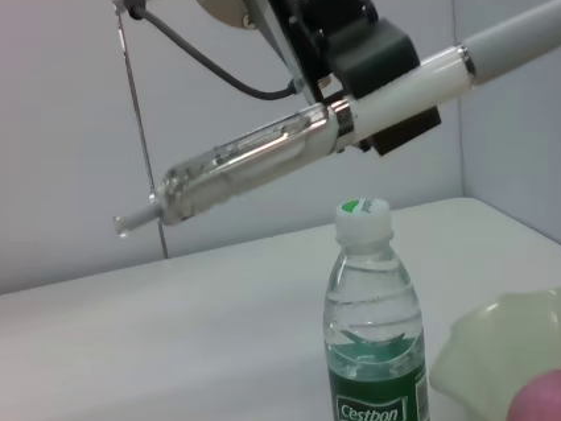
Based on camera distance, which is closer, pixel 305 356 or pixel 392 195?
pixel 305 356

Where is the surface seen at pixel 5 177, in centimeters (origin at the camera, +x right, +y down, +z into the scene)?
(-27.9, -3.4, 84.8)

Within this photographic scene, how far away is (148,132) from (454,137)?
0.368 meters

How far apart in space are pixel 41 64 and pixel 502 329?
0.526 metres

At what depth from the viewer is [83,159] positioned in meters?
0.863

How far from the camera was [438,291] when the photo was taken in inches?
29.05

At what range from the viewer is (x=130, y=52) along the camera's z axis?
84.2 centimetres

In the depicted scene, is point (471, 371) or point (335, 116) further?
point (471, 371)

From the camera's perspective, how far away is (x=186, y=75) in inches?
34.03

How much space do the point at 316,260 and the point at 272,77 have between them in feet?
0.693

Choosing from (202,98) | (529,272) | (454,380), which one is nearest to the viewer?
(454,380)

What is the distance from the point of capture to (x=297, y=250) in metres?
0.878

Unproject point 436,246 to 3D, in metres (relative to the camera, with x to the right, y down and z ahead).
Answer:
(0.165, 0.038, 0.838)

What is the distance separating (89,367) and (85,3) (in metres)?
0.363

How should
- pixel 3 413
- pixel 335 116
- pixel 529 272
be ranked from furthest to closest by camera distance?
pixel 529 272 > pixel 3 413 > pixel 335 116

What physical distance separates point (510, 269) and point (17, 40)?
0.531 meters

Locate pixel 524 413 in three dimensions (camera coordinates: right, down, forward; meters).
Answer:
(0.144, 0.120, 0.466)

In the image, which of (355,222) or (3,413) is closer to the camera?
(355,222)

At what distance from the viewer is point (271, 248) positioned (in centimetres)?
89.2

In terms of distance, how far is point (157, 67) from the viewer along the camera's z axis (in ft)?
2.803

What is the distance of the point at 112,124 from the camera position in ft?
2.821

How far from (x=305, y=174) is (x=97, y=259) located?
25.0cm

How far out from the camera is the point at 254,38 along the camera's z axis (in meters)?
0.867
